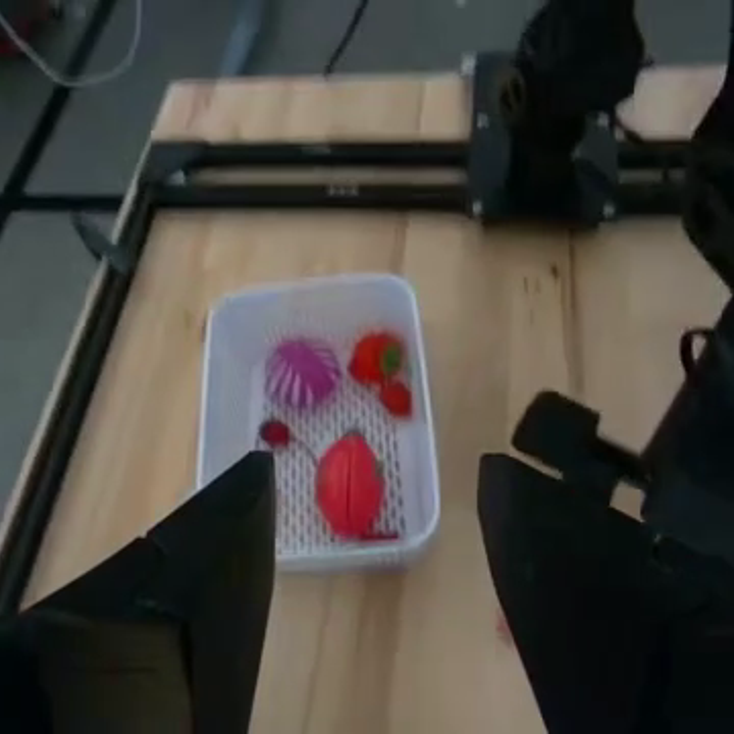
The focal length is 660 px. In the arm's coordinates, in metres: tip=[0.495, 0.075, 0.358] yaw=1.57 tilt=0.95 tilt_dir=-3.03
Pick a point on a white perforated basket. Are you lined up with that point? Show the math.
White perforated basket: at (343, 306)
Going straight down, the gripper lands at: (429, 725)
Error right in the picture: about -0.039 m
Error up in the picture: about 0.278 m
Picture right, in the arm's axes = (cos(yaw), sin(yaw)) = (cos(1.57), sin(1.57)) = (0.001, 1.000)
Picture up, in the arm's axes = (-sin(yaw), cos(yaw)) = (-1.000, 0.001)
Move = error right * picture right + error up * picture up = -0.039 * (0.001, 1.000) + 0.278 * (-1.000, 0.001) = (-0.278, -0.039) m
New position = tip + move = (0.495, 0.075) + (-0.278, -0.039) = (0.217, 0.036) m
Distance to move = sqrt((-0.278)^2 + (-0.039)^2) = 0.281 m
Lined up (within 0.02 m)? 0.281 >= 0.02, so no
